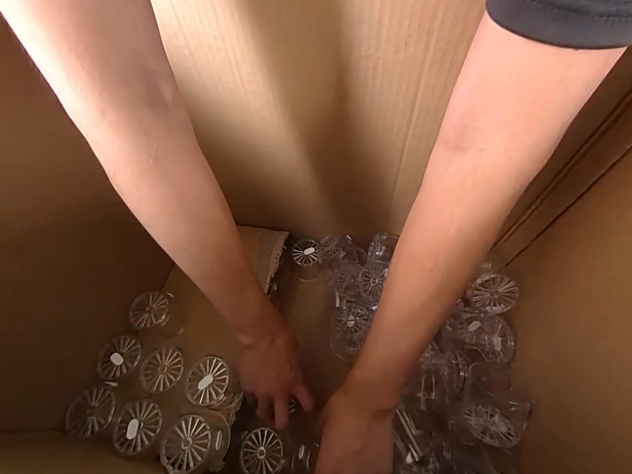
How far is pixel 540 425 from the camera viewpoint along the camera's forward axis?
0.284 meters

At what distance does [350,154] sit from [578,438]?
32.9 centimetres

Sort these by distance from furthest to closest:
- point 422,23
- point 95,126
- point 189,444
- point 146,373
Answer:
point 146,373
point 189,444
point 422,23
point 95,126

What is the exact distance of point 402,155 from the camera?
328mm

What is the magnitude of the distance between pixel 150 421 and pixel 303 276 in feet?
0.955

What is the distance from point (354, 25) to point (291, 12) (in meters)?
0.051

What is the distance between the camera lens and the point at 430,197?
20.6 centimetres

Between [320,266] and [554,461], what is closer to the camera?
[554,461]

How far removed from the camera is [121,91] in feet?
0.536

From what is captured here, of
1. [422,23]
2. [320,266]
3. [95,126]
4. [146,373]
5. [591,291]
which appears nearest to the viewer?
[95,126]

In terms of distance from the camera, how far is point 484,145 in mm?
172

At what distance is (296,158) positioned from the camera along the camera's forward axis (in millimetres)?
368

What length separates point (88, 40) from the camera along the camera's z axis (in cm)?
14.9

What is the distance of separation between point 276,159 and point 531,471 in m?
0.415

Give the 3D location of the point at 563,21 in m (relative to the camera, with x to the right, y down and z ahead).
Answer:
(0.106, -0.092, 0.129)

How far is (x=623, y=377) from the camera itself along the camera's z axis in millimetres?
213

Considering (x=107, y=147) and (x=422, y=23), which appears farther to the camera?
(x=422, y=23)

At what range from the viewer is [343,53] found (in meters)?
0.253

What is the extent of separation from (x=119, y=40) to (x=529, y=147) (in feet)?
0.739

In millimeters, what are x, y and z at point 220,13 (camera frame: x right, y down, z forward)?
(-80, -186, 250)

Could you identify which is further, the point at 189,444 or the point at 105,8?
the point at 189,444

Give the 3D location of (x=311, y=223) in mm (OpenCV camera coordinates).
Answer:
(-7, -21, 479)

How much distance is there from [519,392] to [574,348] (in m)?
0.088
